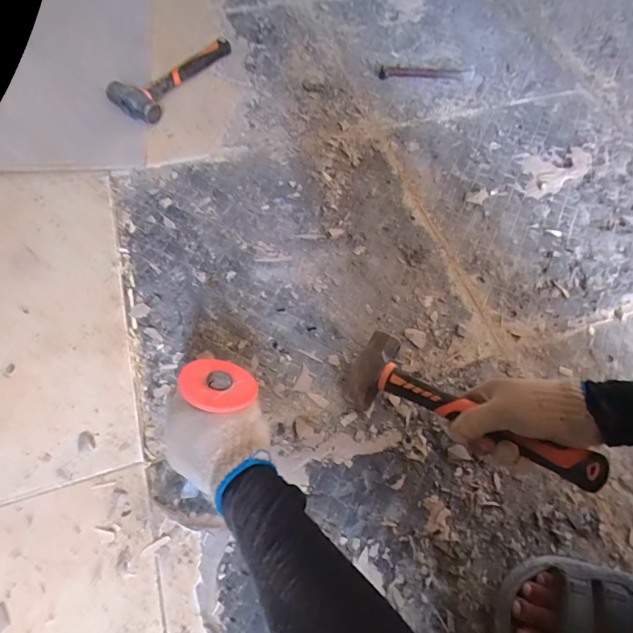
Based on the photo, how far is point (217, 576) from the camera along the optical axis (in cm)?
44.9

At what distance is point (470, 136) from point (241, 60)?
0.523 m

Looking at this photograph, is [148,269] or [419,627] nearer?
[419,627]

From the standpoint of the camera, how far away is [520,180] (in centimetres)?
77.0

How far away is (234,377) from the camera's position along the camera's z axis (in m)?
0.431

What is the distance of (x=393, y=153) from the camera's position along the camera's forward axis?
777 millimetres

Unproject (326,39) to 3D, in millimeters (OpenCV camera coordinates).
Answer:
(24, -629, 926)

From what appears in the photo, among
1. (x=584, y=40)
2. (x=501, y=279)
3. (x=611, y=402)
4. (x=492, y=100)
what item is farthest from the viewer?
(x=584, y=40)

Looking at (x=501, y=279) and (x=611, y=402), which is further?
(x=501, y=279)

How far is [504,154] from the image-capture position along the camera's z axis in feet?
2.629

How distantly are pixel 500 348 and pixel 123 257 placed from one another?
1.949 feet

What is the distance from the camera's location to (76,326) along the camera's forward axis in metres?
0.576

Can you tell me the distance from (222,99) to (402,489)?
0.784 metres

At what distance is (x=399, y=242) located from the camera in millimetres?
672

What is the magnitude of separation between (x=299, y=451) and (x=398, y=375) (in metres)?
0.158

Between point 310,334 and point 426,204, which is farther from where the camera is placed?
point 426,204

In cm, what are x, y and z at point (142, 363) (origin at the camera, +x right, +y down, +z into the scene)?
(-24.0, 6.4, 56.2)

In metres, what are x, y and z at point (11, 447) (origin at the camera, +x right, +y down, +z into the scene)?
(-0.373, 0.161, 0.498)

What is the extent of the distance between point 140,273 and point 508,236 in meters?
0.604

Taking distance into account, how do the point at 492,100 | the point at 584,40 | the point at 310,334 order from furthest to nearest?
the point at 584,40 → the point at 492,100 → the point at 310,334

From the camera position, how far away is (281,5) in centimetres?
97.5

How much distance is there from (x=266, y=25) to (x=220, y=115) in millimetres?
326

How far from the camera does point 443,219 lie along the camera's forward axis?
71.0cm
